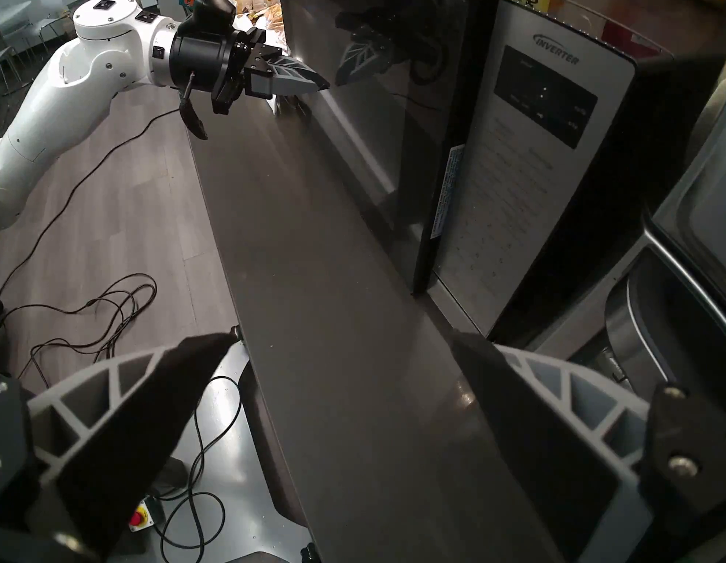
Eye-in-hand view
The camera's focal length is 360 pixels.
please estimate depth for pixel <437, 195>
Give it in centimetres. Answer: 28 centimetres
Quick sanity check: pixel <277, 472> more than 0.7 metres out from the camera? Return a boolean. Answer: true
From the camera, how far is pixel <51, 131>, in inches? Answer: 13 inches
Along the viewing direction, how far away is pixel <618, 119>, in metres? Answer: 0.14 metres
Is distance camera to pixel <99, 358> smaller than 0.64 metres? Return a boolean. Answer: false
